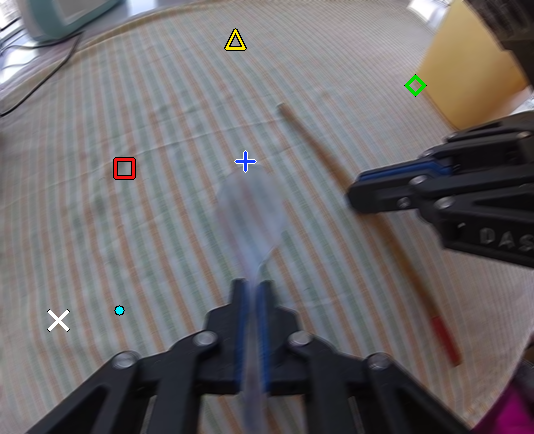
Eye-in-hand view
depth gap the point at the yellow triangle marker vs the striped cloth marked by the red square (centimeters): 6.3
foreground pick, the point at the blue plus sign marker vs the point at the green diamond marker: point at the blue plus sign marker
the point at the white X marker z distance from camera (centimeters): 10.1
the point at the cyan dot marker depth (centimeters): 11.1
